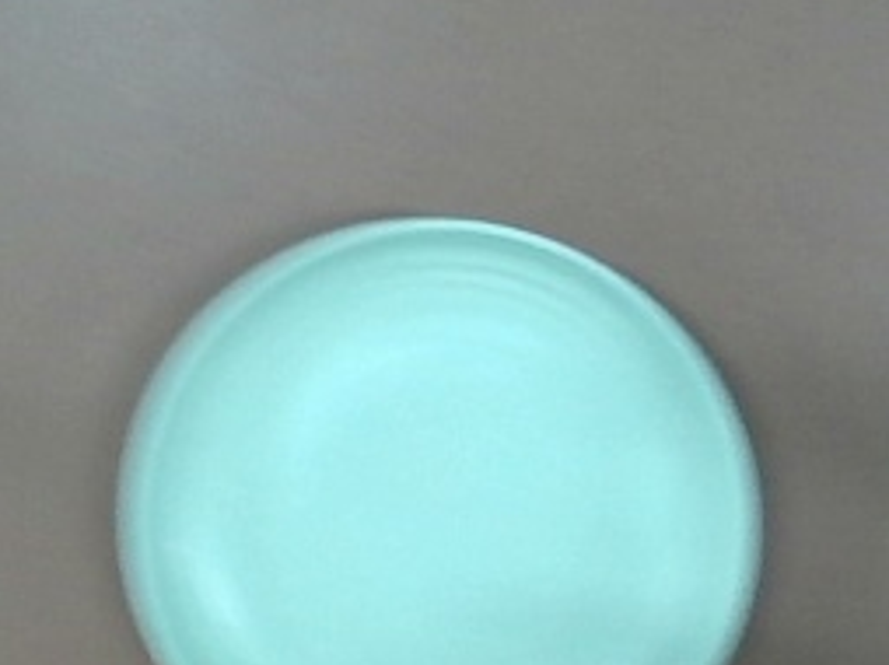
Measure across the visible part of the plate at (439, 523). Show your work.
True size ≈ 20.4 cm
Edge pixels: (117, 523), (761, 523)
Size in pixels = 761 − 117 = 644 px
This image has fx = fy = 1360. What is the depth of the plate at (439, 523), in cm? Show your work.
Depth = focal length × true size ÷ size in pixels = 1360 × 20.4 ÷ 644 = 43.1 cm
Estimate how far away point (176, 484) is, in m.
0.44
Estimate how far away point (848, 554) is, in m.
0.45
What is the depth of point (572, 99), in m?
0.43
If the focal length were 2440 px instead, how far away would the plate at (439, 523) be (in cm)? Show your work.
Depth = focal length × true size ÷ size in pixels = 2440 × 20.4 ÷ 644 = 77.3 cm
